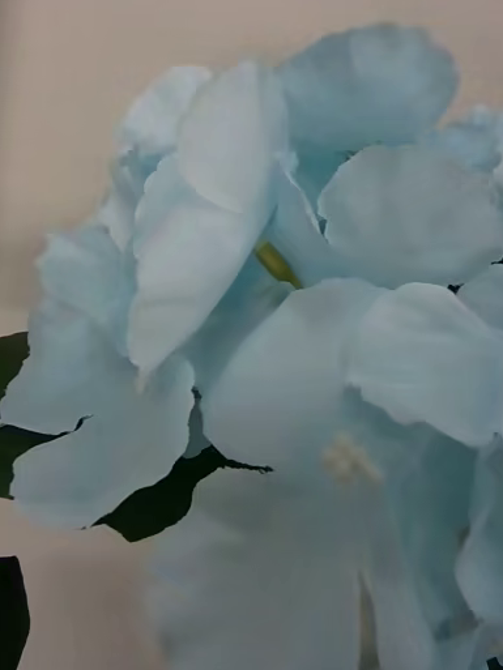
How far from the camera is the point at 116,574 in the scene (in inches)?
6.11

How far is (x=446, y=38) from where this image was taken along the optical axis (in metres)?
0.17

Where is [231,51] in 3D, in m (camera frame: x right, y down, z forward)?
(-0.006, -0.088, 0.156)

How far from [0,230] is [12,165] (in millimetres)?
19

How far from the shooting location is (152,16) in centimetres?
15.2

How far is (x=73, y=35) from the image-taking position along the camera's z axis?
149mm

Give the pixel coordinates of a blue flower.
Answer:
(339, 344)

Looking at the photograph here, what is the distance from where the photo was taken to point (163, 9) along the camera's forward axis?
0.15 m

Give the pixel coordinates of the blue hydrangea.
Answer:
(339, 370)

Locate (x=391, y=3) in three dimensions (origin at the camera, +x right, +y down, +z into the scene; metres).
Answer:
(0.046, -0.109, 0.163)

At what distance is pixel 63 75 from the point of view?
0.487 feet

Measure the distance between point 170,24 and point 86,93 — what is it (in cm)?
3.4

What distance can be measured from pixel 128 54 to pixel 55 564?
0.15 meters

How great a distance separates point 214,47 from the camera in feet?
0.51

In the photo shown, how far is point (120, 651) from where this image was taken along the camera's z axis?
0.16 m

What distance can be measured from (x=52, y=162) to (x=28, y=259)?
0.097 feet
